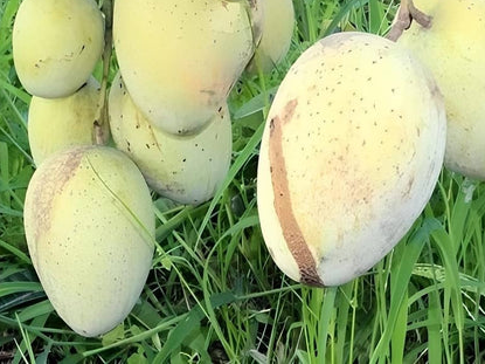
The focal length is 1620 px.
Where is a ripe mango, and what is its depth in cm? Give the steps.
Location: (348, 156)
Opposite edges: (309, 282), (383, 39)
Size in the image = √((383 - 309)² + (282 - 39)²) = 254 px
Actual size ≈ 11.5 cm
Depth = focal length × actual size / size in the image = 1620 × 11.5 / 254 = 73.3 cm
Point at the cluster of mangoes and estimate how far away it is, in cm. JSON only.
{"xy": [163, 29], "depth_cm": 90.5}
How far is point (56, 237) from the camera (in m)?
0.995
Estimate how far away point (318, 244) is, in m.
0.735
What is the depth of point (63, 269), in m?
0.998
